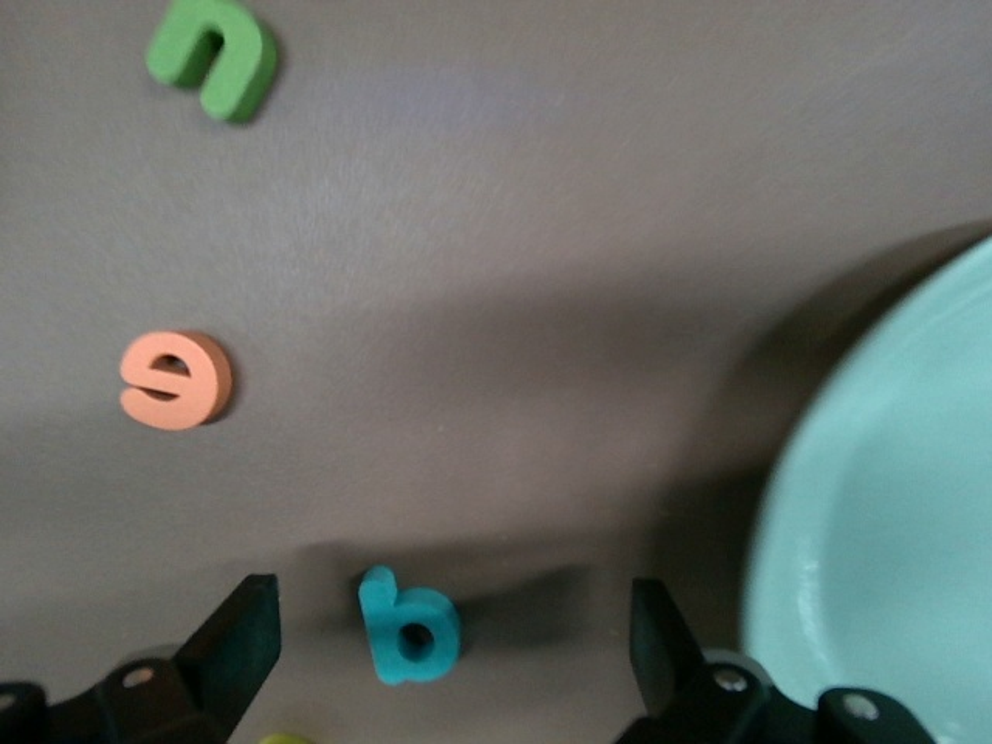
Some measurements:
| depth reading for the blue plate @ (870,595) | 15.9 cm |
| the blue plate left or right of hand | Right |
